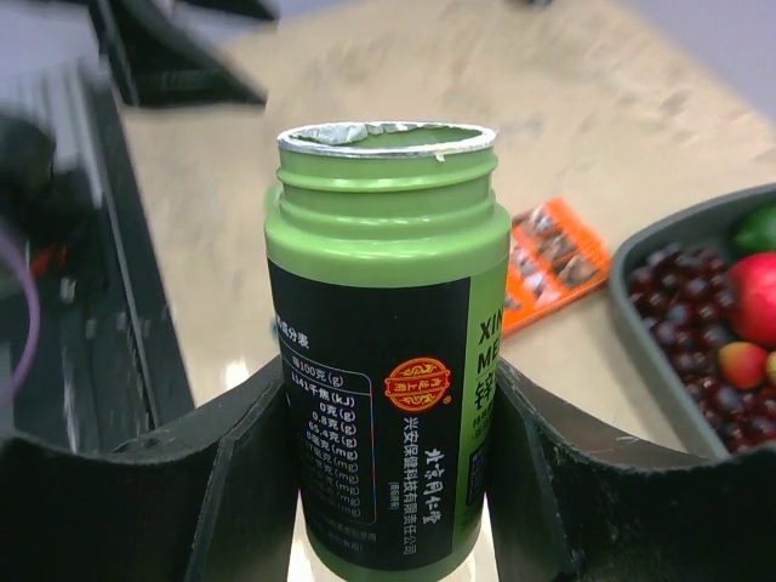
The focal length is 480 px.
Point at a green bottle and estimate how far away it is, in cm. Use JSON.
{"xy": [386, 227], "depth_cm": 7.6}
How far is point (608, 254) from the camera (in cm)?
47.9
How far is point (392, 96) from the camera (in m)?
0.60
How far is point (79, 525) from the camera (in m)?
0.04
